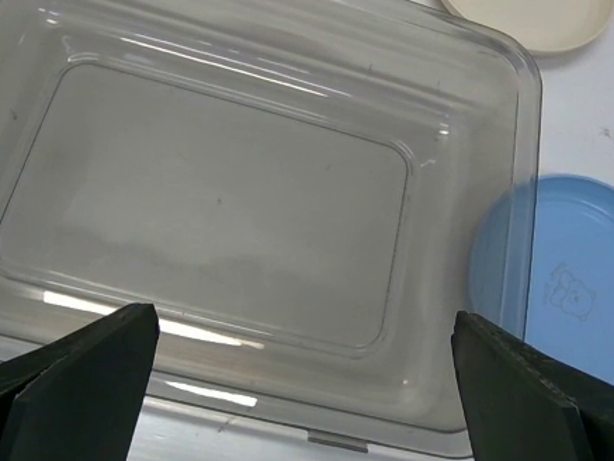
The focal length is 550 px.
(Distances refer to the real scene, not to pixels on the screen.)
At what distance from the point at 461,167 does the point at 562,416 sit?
412 millimetres

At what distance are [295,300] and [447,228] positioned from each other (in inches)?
5.50

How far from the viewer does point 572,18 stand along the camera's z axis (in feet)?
1.792

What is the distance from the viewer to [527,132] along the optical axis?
389 mm

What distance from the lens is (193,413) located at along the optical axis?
0.373 metres

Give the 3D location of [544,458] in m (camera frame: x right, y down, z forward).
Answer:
(0.038, 0.036, 0.084)

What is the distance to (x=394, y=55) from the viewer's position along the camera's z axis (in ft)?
1.564

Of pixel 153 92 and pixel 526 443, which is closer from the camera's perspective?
pixel 526 443

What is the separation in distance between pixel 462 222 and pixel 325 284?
0.424 feet

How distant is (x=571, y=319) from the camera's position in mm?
438

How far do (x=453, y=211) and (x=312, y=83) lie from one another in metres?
0.160

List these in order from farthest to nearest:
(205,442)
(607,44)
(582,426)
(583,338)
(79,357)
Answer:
(607,44)
(583,338)
(205,442)
(79,357)
(582,426)

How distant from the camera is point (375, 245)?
1.426ft

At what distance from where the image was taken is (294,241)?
0.426 m

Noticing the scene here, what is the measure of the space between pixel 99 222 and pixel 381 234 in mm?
213

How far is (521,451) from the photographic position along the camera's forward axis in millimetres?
94

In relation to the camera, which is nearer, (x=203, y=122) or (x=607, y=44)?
(x=203, y=122)

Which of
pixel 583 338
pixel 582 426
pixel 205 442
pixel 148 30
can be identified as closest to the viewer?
pixel 582 426

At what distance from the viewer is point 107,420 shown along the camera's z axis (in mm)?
117

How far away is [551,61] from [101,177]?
16.58 inches

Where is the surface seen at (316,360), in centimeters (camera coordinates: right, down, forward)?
(0.7, 9.5, 39.8)

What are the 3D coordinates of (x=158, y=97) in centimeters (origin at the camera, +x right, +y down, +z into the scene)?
(-11.8, -10.5, 44.7)

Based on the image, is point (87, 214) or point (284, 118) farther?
point (284, 118)
